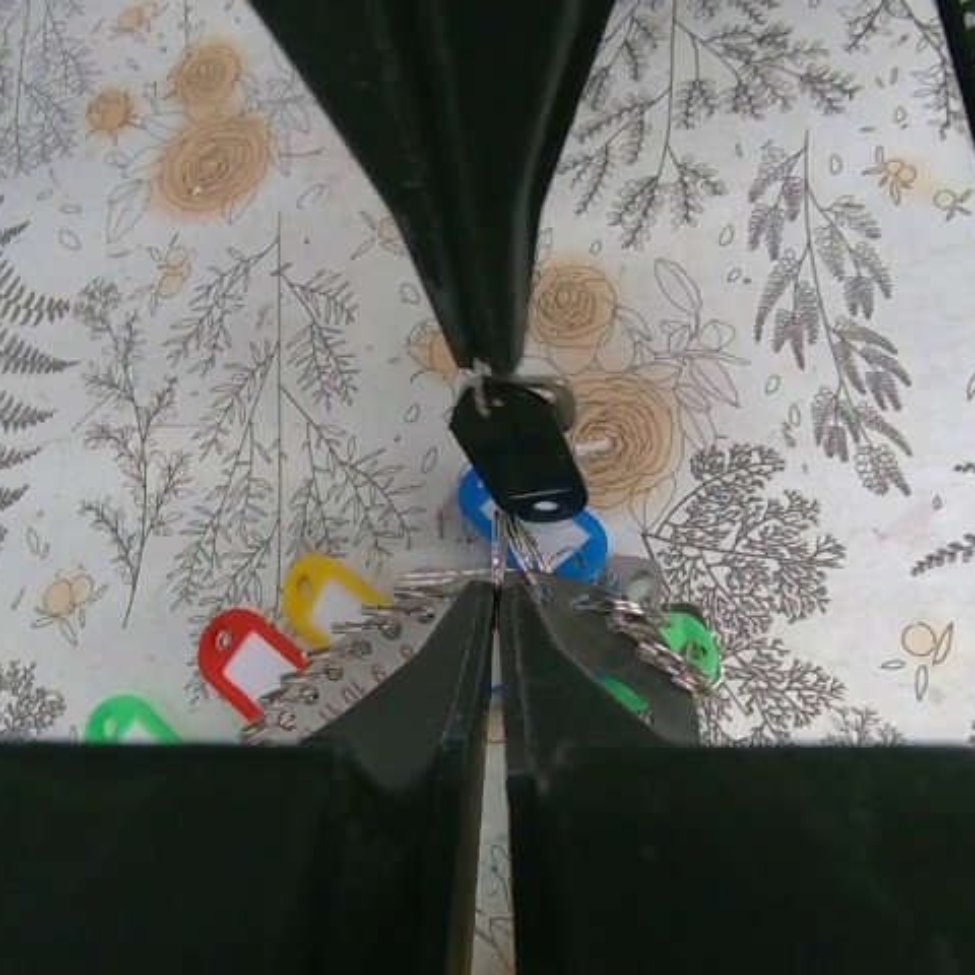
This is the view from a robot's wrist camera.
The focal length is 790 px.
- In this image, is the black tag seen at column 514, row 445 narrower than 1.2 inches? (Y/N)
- Y
